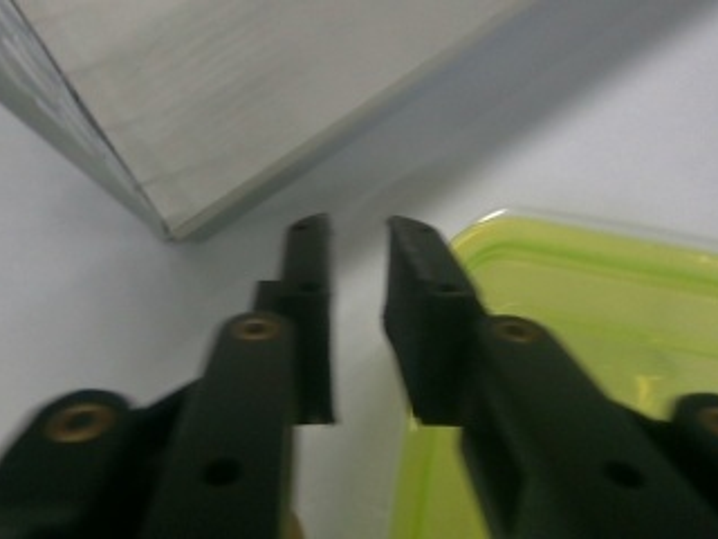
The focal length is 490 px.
If you measured from the camera, how much farther would the spot at (663,367) be than the spot at (472,306) (cm)? Leave out the unit. 8.4
The spot at (169,268): less than 20 cm from camera? (Y/N) Y.
Let me know the depth of the spot at (604,326). Give it in cm. Leave out the unit. 16.7
Taking depth into account, what's the distance between the spot at (472,306) and the spot at (169,268) (cm)? Leave out the unit. 11.9
